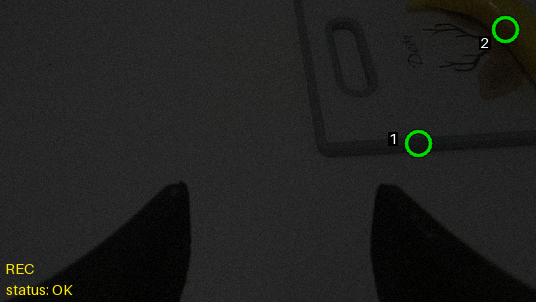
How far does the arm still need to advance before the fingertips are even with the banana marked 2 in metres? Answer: 0.348 m
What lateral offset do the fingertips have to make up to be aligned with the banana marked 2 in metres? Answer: 0.227 m right
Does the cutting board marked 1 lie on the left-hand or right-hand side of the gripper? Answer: Right
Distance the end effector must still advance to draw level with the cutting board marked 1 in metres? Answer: 0.253 m
